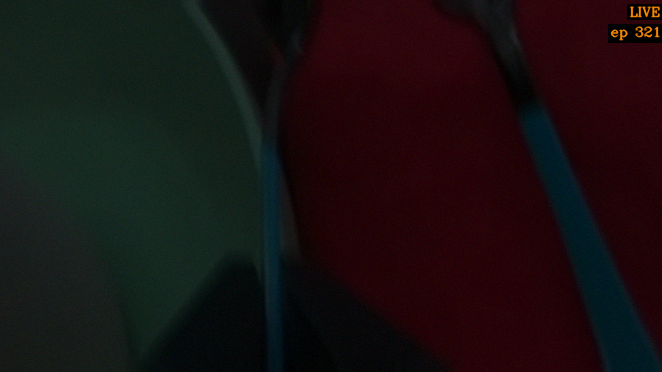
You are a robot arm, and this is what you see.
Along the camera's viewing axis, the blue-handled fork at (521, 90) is 160 mm out.
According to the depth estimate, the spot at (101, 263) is 207 mm from the camera.
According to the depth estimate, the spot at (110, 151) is 226 mm from the camera.
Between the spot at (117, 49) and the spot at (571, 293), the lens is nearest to the spot at (571, 293).
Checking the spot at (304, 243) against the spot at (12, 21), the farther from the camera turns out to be the spot at (12, 21).
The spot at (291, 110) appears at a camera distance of 192 mm.
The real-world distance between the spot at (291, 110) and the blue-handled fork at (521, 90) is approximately 58 mm.
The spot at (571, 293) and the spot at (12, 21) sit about 186 mm from each other.
